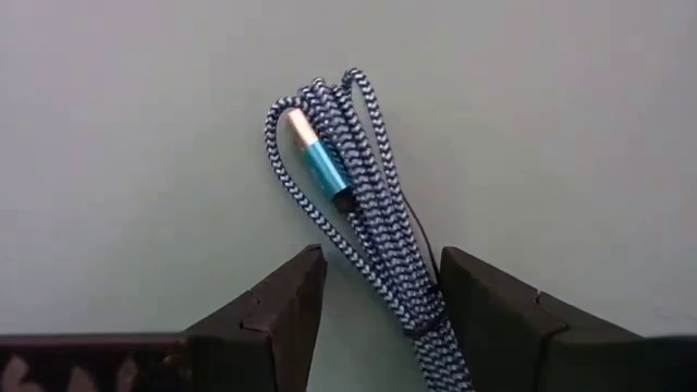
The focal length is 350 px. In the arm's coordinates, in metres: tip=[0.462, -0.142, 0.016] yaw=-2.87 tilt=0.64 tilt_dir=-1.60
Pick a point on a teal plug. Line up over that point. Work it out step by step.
Teal plug: at (317, 158)
Going straight down, the gripper lands at: (384, 260)
Offset right in the picture: about -0.022 m
Offset up in the picture: about 0.029 m
Picture right, in the arm's axes = (cos(yaw), sin(yaw)) = (cos(-2.87), sin(-2.87)) = (-0.963, -0.268)
Picture up, in the arm's axes = (-sin(yaw), cos(yaw)) = (0.268, -0.963)
Move = offset right * picture right + offset up * picture up = -0.022 * (-0.963, -0.268) + 0.029 * (0.268, -0.963) = (0.029, -0.022) m
Target = tip + move = (0.462, -0.142) + (0.029, -0.022) = (0.491, -0.164) m
Distance to move = sqrt(0.029^2 + (-0.022)^2) = 0.036 m
Lined up before the move (within 0.02 m)? 0.036 >= 0.02, so no
